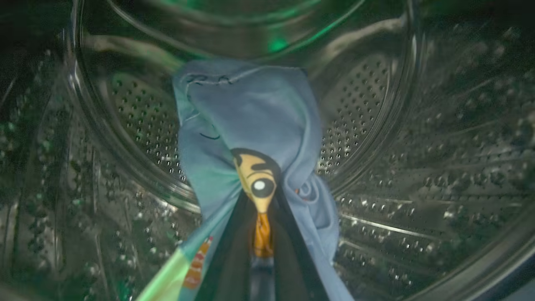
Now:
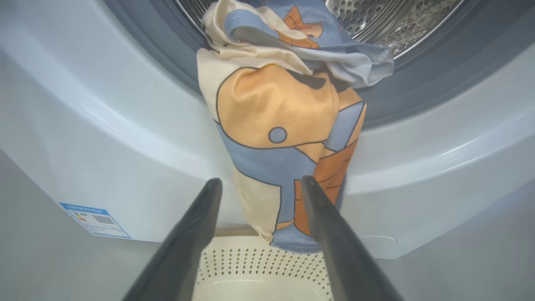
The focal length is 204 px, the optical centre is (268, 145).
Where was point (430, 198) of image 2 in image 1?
out of view
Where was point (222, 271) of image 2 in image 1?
out of view
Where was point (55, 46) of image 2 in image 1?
out of view
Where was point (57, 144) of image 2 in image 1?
out of view
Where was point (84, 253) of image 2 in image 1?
out of view
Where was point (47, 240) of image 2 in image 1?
out of view
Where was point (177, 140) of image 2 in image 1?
out of view
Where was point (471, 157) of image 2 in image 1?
out of view
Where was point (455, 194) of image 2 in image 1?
out of view
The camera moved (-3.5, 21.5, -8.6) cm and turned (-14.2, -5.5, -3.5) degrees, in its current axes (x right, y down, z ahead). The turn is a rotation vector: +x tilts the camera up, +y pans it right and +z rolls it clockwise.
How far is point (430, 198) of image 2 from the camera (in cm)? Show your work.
Match in image 1: out of view, so can't triangulate
Depth ≈ 24.0 cm
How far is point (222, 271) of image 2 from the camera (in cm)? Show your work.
Match in image 1: out of view, so can't triangulate
Depth ≈ 33.4 cm
